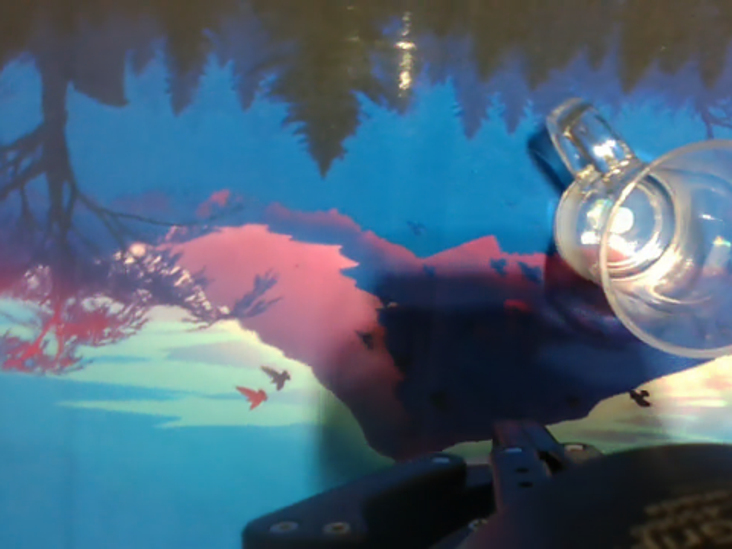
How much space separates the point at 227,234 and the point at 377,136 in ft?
0.348

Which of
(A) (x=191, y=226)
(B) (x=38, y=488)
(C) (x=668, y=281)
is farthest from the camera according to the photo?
(B) (x=38, y=488)

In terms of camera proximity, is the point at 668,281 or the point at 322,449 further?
the point at 322,449

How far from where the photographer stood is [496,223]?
408 mm

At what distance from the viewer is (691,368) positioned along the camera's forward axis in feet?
1.370

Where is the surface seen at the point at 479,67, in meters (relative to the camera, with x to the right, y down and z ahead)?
(0.065, -0.119, 0.394)

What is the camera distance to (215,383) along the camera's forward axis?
0.430 meters

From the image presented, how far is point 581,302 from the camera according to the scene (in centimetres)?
41.3

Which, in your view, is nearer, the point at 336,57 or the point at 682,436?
the point at 336,57

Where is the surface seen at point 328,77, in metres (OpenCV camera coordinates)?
(-0.021, -0.114, 0.399)

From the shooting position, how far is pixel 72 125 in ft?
1.346

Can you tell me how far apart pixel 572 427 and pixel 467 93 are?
21.4 centimetres

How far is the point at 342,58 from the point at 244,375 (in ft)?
0.650

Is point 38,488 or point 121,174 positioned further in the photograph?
point 38,488

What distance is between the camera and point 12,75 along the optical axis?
1.334 ft

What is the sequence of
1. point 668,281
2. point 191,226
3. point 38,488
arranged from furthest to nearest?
point 38,488, point 191,226, point 668,281

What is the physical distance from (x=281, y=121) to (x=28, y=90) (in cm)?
14.5

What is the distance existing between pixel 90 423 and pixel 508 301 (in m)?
0.268

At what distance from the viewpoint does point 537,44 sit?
1.279 ft

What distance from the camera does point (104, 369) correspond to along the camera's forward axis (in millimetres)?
432

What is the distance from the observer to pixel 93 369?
43.2 centimetres

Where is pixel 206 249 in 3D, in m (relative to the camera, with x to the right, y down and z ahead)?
(-0.095, -0.015, 0.418)

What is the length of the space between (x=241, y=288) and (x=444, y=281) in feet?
0.403
